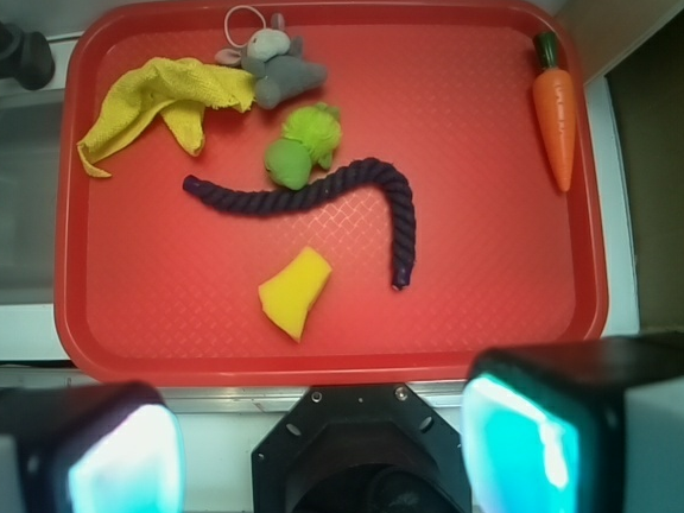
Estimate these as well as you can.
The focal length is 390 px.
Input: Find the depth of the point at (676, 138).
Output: around 0.282 metres
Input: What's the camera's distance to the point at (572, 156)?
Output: around 0.306 metres
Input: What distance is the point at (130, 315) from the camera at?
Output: around 0.279 metres
